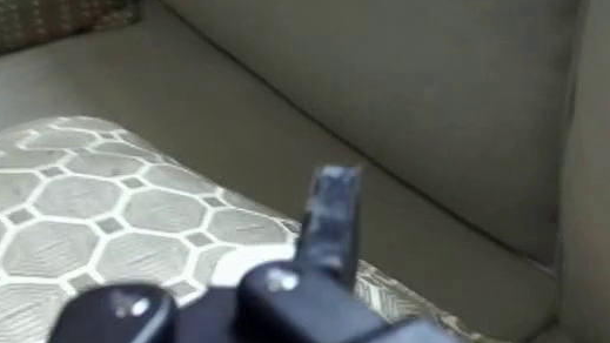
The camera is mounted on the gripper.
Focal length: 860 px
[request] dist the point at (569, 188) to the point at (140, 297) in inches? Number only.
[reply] 14.8
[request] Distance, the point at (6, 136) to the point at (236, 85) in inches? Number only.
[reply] 12.7
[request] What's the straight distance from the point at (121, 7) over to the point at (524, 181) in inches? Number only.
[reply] 23.5
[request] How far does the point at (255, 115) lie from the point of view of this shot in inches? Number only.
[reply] 30.6
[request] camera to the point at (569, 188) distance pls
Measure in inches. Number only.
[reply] 17.8
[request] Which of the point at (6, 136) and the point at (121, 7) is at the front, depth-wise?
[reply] point at (6, 136)
